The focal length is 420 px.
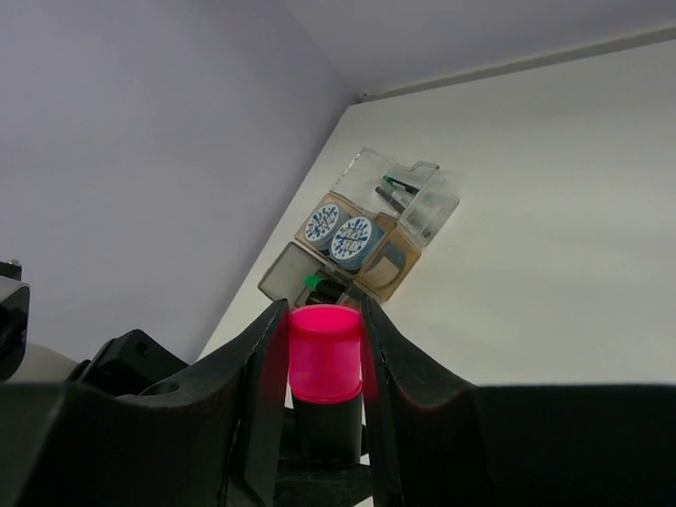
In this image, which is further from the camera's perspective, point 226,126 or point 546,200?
point 226,126

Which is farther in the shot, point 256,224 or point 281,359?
point 256,224

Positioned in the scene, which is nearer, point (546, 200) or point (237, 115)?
point (546, 200)

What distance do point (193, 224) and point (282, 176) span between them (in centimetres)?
18.8

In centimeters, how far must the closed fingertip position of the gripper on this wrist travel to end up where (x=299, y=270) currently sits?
44.4

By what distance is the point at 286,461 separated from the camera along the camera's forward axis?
0.561 ft

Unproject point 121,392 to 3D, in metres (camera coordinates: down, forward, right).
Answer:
(0.056, 0.171, -0.090)

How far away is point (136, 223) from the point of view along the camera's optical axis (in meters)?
0.635

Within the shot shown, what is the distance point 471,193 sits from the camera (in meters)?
0.503

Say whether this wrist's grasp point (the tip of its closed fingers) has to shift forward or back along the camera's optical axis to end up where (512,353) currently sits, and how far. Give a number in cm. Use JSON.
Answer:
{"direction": "forward", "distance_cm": 22.2}

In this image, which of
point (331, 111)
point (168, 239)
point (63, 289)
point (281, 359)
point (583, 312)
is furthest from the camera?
point (331, 111)

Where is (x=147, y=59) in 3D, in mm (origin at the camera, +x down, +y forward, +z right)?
(-291, 610, -284)

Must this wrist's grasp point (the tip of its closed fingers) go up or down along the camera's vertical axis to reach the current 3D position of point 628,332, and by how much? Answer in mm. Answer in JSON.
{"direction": "down", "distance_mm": 40}

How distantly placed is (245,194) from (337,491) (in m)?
0.623

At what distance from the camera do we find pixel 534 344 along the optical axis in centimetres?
36.3

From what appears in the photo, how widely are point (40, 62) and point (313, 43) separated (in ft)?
1.449

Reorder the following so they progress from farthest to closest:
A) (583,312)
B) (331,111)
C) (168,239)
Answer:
1. (331,111)
2. (168,239)
3. (583,312)

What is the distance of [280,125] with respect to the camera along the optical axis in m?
0.761

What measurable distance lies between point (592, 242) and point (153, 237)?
1.937ft

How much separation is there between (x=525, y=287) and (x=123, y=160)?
56.6cm

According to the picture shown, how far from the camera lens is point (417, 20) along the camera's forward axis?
629mm

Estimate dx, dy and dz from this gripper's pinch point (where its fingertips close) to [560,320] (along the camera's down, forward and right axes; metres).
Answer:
(0.036, 0.211, 0.196)

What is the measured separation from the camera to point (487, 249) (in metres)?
0.446

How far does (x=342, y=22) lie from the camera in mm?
705

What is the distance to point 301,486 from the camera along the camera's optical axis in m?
0.173

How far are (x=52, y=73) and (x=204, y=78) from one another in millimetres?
207

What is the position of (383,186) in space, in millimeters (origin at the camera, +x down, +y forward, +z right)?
(-101, 600, 63)
